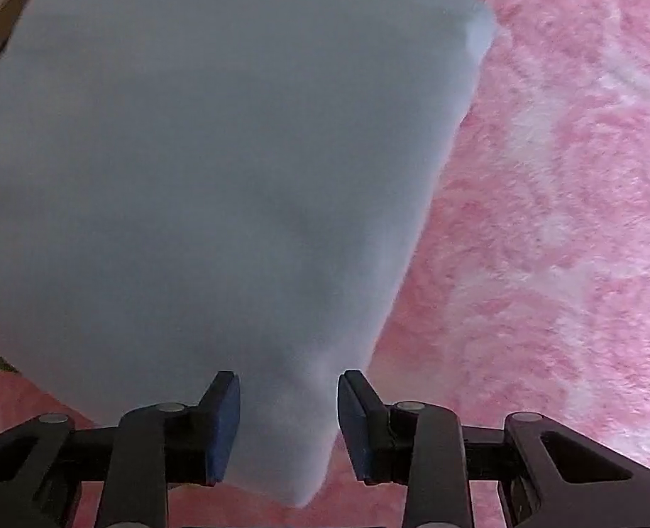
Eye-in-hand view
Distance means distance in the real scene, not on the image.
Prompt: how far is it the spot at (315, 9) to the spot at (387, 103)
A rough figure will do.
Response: 6 cm

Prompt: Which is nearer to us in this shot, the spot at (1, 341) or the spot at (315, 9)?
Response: the spot at (1, 341)

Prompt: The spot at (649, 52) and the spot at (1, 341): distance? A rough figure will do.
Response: 47 cm

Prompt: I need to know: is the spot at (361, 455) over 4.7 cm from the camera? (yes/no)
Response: yes

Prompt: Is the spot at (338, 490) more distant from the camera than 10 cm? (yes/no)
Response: yes

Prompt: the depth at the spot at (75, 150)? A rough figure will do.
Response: 20 cm

